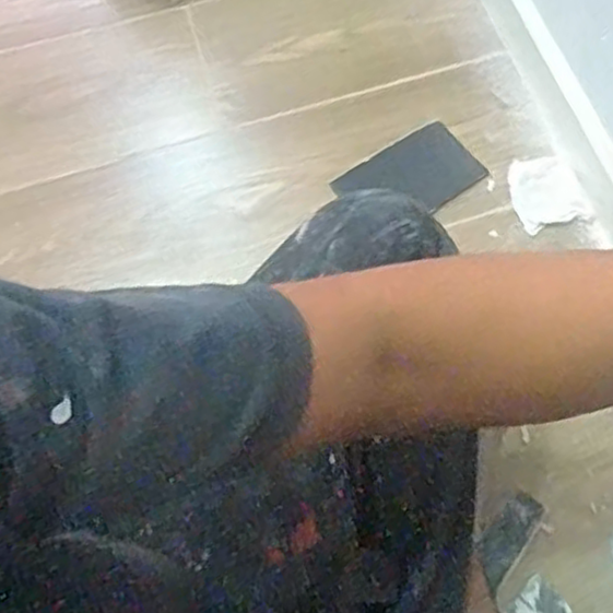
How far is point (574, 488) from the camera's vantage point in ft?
2.510

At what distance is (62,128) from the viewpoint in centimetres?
106.4

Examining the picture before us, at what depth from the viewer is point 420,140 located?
953 millimetres

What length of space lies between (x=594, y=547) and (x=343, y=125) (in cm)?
58.4

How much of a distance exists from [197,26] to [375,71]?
28.6 cm

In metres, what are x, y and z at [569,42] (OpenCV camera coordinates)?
(0.375, -0.377, 1.010)

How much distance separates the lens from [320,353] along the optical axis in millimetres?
329

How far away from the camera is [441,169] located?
92.5 centimetres

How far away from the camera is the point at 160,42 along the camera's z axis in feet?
3.662

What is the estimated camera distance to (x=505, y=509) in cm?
76.0

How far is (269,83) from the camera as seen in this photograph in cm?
104.9

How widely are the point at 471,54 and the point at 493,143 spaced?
15.0cm

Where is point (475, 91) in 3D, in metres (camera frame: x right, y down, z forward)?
(0.226, -0.287, 0.970)

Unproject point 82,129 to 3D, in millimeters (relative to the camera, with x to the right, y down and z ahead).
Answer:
(-292, -240, 1056)

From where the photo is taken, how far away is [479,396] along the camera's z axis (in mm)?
341
